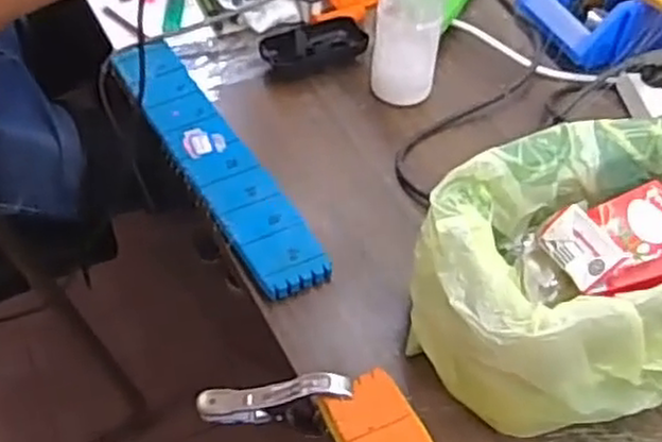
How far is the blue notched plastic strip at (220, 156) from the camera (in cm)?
71.3
